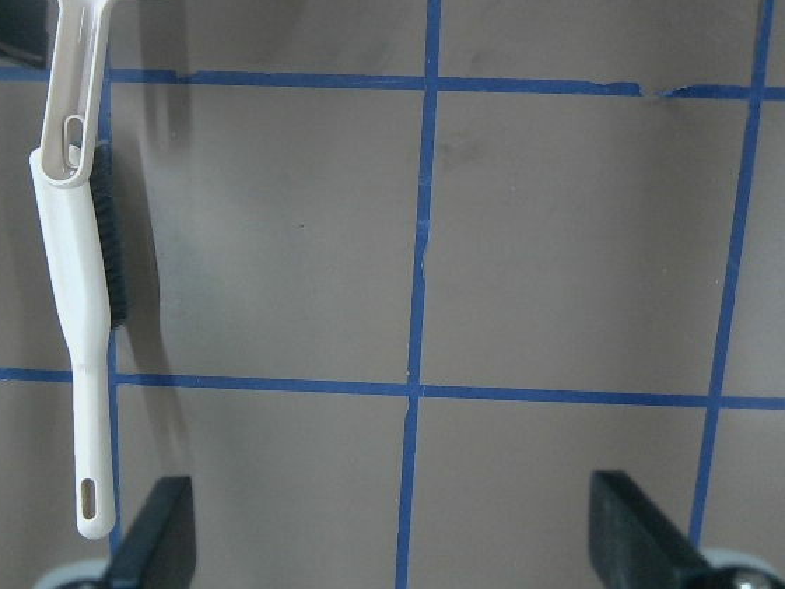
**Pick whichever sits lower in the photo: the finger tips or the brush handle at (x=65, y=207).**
the finger tips

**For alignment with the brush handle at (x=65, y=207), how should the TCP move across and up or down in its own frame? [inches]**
left 8.0 in / up 2.5 in

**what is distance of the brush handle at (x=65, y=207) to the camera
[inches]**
17.6 in

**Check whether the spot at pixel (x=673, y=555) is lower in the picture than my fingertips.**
yes

